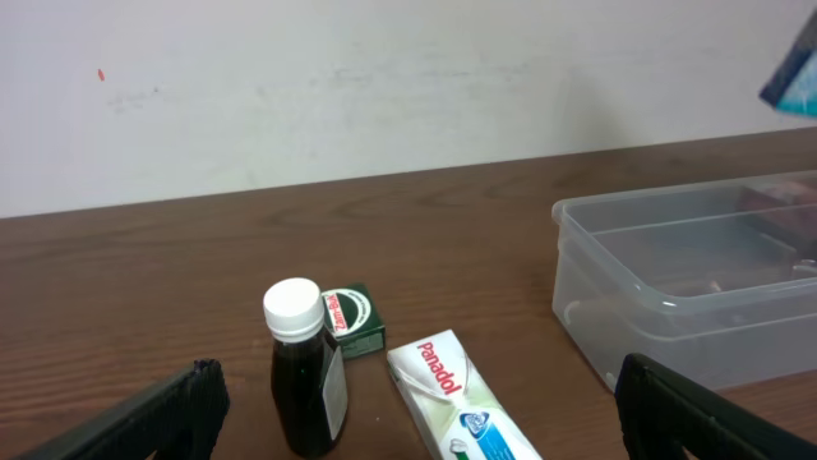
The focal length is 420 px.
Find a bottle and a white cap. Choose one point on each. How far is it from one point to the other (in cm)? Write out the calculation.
Bottle: at (308, 383), depth ≈ 22.0 cm
White cap: at (294, 302), depth ≈ 20.7 cm
Offset across the image ≈ 4.6 cm
Depth offset = 22.0 - 20.7 = 1.3 cm
Distance = √(offset across the image² + depth offset²) = √(4.6² + 1.3²) = 4.8 cm
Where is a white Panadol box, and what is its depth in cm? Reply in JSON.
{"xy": [469, 432], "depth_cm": 23.0}
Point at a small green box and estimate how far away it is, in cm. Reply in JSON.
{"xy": [355, 326], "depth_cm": 31.3}
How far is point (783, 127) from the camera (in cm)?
76.0
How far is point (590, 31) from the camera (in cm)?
59.1
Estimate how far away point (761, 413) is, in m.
0.268
